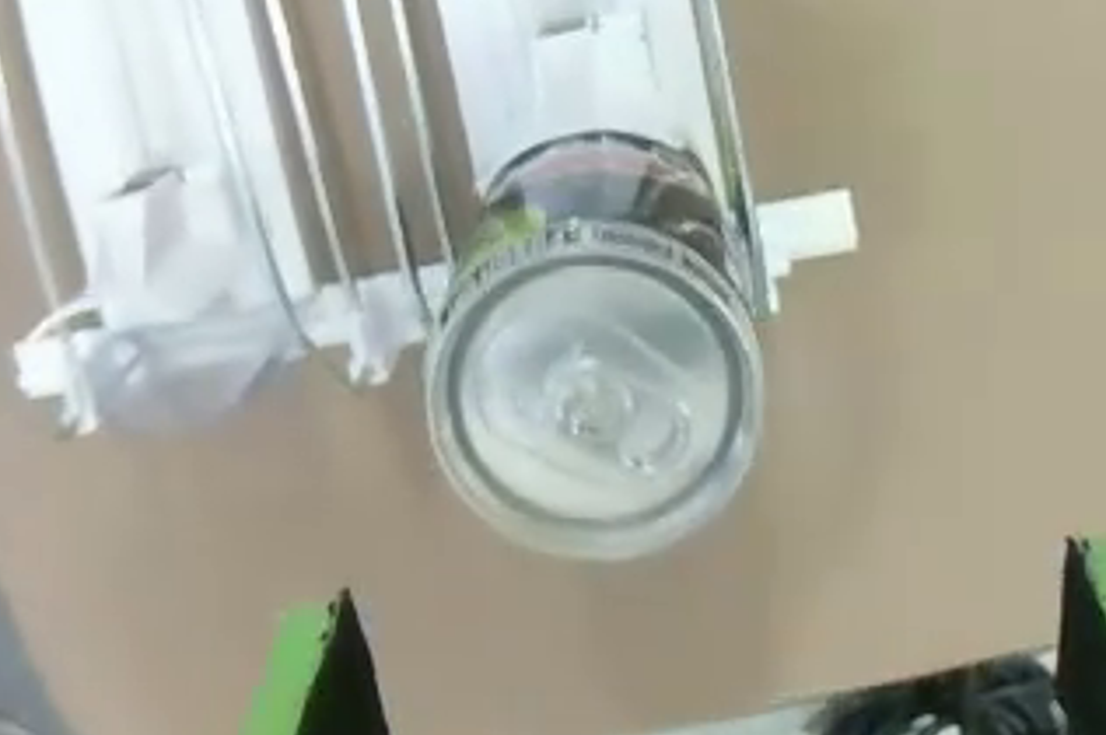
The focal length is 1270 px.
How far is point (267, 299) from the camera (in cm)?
33.9
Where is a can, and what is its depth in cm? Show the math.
Position in the image: (593, 365)
Endpoints: (432, 346), (754, 346)
Span in the image = 754 - 432 = 322 px
Actual span: about 5.1 cm
Depth = focal length * actual span / span in the image = 1270 * 5.1 / 322 = 20.1 cm
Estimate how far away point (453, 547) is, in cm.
37.4
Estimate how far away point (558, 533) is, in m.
0.208
